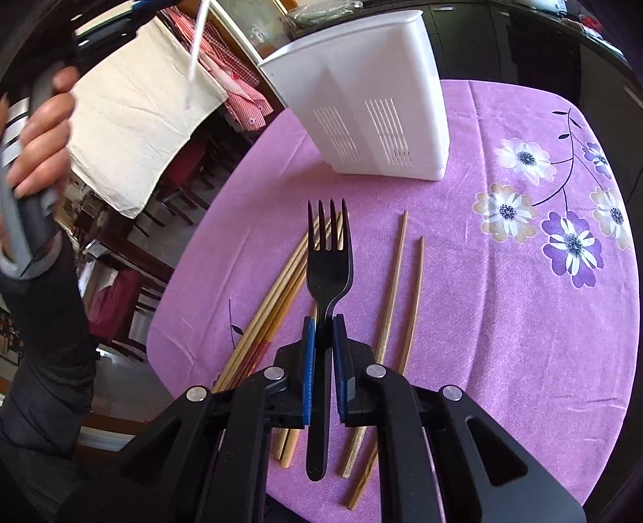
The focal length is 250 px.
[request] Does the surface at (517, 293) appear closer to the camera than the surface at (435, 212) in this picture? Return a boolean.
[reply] true
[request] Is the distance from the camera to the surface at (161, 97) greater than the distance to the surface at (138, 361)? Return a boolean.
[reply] false
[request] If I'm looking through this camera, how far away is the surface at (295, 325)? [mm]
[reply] Approximately 216mm.
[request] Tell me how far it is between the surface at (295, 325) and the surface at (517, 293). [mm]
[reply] roughly 187mm
